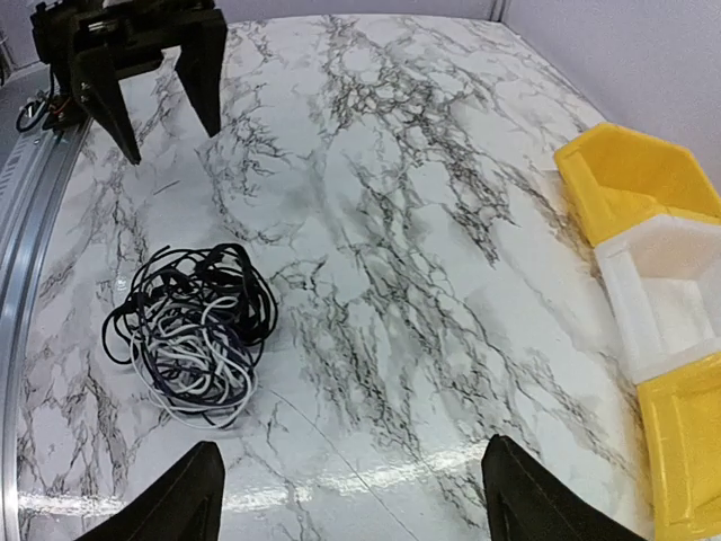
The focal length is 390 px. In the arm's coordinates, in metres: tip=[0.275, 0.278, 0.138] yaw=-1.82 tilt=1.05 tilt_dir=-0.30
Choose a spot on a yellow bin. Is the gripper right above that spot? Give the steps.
Yellow bin: pixel (624, 175)
Going straight down, the gripper lands at: (334, 483)
Error right in the image ≈ 0.316 m
Error up in the image ≈ 0.272 m
Image right, in the arm's axes = (cos(yaw), sin(yaw)) = (cos(-1.82), sin(-1.82)) = (-0.247, -0.969)
Image up, in the arm's axes = (-sin(yaw), cos(yaw)) = (0.969, -0.247)
Move = error right * image right + error up * image up = 0.316 * (-0.247, -0.969) + 0.272 * (0.969, -0.247) = (0.186, -0.373) m
Goal = tip + move = (0.275, 0.278) + (0.186, -0.373) = (0.461, -0.095) m
Distance to move = sqrt(0.186^2 + (-0.373)^2) = 0.417 m
Lined up (within 0.02 m)? 0.417 >= 0.02, so no
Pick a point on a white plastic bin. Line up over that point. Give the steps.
White plastic bin: pixel (661, 265)
Going straight down, the gripper lands at: (334, 483)
Error right in the image ≈ 0.300 m
Error up in the image ≈ 0.150 m
Image right, in the arm's axes = (cos(yaw), sin(yaw)) = (cos(-1.82), sin(-1.82)) = (-0.247, -0.969)
Image up, in the arm's axes = (-sin(yaw), cos(yaw)) = (0.969, -0.247)
Move = error right * image right + error up * image up = 0.300 * (-0.247, -0.969) + 0.150 * (0.969, -0.247) = (0.071, -0.328) m
Goal = tip + move = (0.275, 0.278) + (0.071, -0.328) = (0.346, -0.050) m
Distance to move = sqrt(0.071^2 + (-0.328)^2) = 0.336 m
Already lined up (within 0.02 m)? 0.336 >= 0.02, so no
